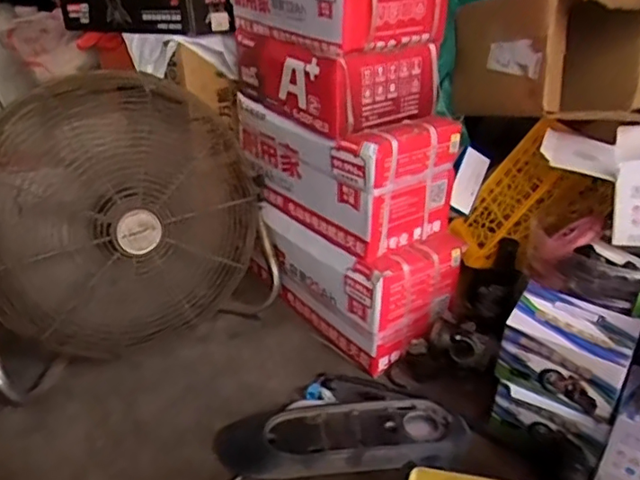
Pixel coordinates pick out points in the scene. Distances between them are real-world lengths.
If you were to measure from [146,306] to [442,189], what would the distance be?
1.762 ft

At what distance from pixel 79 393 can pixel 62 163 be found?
38.2 cm

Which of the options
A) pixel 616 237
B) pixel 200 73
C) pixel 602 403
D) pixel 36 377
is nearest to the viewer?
pixel 602 403

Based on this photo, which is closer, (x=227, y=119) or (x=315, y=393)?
(x=315, y=393)

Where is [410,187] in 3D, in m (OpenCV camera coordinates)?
(0.147, -0.086, 0.939)

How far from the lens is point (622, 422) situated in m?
0.76

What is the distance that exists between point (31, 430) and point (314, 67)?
2.316 feet

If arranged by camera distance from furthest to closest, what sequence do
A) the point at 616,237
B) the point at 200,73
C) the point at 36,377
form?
1. the point at 200,73
2. the point at 36,377
3. the point at 616,237

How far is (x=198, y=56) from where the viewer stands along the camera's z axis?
1095mm

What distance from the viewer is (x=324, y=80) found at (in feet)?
2.87

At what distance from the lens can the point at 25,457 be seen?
83.7 centimetres

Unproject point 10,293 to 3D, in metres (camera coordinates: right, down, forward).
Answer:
(-0.446, 0.077, 0.831)

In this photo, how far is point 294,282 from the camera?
44.89 inches

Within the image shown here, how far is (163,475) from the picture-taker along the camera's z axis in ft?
2.71

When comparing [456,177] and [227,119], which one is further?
[227,119]

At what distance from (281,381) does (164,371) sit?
0.20m

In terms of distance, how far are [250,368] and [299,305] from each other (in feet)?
0.60

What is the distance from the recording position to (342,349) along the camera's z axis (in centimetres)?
105.7

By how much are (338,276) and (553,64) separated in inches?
19.55

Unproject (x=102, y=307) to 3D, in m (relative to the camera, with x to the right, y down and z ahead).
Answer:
(-0.335, 0.104, 0.886)

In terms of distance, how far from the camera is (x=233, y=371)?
1.00 m

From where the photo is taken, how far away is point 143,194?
89.0 cm

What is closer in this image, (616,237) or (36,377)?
(616,237)
